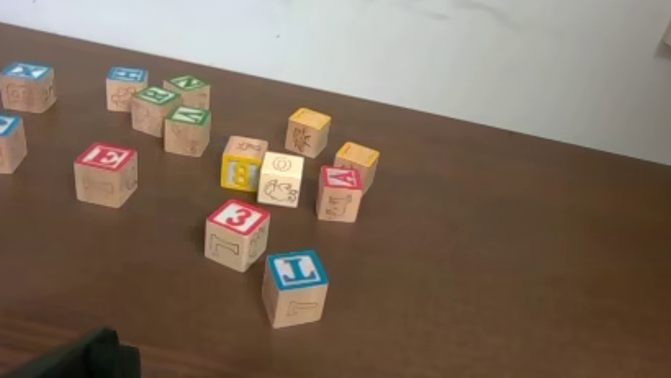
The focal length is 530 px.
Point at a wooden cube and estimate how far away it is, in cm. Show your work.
Pixel: (105, 166)
Edge pixels: (99, 203), (111, 145)
Size in pixels = sqrt((111 - 99)^2 + (203 - 145)^2) = 59 px
Actual size ≈ 4.0 cm
Distance = focal length * actual size / size in pixels = 530 * 4.0 / 59 = 35.9 cm
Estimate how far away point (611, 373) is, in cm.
33.8
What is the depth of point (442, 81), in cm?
61.3
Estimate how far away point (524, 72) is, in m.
0.605
